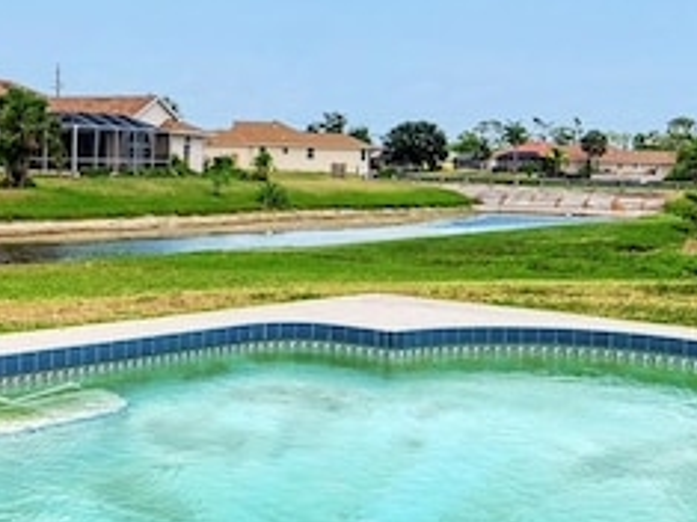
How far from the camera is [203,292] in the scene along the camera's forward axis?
1355cm

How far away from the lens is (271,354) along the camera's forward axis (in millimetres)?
10298

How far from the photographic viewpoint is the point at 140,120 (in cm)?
5733

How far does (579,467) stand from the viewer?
773 cm

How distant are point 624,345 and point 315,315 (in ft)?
8.00

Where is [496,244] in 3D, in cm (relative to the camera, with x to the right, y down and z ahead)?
(254, -32, 2318)

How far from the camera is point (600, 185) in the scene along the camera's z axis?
215 feet

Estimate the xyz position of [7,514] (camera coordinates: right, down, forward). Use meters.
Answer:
(-1.66, 1.23, 6.15)

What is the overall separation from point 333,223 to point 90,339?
3087 centimetres

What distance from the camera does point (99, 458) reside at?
23.7ft

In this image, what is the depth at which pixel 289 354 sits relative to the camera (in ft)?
33.9

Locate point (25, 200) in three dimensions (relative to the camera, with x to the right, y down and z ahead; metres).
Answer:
(-9.64, -1.78, 37.24)

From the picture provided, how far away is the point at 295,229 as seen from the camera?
36717mm

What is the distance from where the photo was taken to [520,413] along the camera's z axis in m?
8.92
